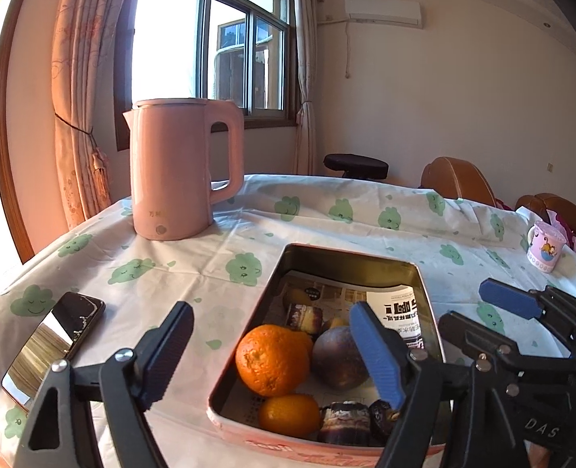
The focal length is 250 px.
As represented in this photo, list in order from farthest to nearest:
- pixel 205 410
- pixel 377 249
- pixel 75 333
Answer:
1. pixel 377 249
2. pixel 75 333
3. pixel 205 410

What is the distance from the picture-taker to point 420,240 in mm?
389

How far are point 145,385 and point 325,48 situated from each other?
9.468 feet

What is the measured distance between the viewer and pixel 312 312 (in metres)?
0.194

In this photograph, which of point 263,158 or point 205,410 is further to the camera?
point 263,158

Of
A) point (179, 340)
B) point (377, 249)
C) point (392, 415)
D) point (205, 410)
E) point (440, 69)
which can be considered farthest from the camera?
point (440, 69)

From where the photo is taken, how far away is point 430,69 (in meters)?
1.724

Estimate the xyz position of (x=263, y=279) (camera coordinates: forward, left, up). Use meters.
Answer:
(0.281, 0.028, -0.052)

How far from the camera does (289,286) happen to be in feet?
0.873

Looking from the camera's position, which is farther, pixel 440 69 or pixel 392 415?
pixel 440 69

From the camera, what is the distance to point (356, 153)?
242.8cm

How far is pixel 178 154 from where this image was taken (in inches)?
12.22

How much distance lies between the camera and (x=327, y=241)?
0.356m

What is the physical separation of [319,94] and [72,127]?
7.652 ft

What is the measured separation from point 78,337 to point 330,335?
0.753 feet

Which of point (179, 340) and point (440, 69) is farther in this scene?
point (440, 69)

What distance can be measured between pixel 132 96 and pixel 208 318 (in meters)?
1.167

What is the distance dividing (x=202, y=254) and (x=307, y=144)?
2.175 metres

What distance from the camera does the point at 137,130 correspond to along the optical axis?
27.7cm

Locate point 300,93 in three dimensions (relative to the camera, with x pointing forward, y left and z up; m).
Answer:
(2.087, -0.143, 1.346)

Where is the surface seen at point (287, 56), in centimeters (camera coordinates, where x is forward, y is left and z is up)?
(190.0, -2.4, 168.3)

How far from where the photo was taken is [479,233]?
39.9cm

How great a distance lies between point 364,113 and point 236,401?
8.595 feet
